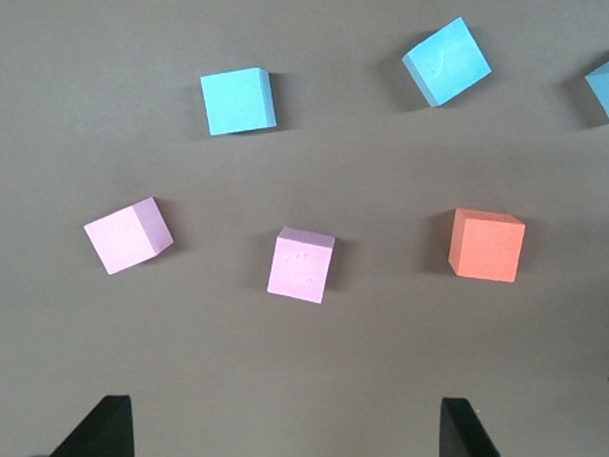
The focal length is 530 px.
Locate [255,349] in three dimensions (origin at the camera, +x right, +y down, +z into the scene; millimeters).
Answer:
(-59, 149, 648)

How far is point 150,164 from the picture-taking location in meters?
0.610

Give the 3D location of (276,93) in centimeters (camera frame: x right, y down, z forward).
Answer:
(-3.1, -14.8, 58.0)

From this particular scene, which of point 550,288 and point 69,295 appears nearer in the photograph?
point 550,288

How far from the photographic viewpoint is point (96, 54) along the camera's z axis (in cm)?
58.9

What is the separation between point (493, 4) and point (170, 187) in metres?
0.406

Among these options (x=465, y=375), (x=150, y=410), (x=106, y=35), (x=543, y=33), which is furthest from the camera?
(x=150, y=410)

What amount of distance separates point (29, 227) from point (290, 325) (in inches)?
13.35

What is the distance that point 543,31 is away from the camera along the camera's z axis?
539 mm

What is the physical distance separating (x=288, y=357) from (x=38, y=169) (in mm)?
373

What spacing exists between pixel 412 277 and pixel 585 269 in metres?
0.197

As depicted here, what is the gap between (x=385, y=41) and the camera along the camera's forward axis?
1.827 ft

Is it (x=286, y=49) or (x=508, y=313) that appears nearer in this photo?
(x=286, y=49)

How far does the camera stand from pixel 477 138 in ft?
1.867

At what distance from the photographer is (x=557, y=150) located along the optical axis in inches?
22.19

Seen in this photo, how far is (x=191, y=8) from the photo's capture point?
56.9 cm

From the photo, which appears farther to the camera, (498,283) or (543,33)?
(498,283)

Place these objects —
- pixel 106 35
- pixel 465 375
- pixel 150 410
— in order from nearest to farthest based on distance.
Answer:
pixel 106 35
pixel 465 375
pixel 150 410

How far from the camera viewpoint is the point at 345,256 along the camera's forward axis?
0.612 meters

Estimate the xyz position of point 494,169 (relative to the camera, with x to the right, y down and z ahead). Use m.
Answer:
(0.211, -0.065, 0.574)

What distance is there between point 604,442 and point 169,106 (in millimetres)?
660

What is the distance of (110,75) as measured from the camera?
592 millimetres

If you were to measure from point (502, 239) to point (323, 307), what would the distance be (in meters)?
0.222
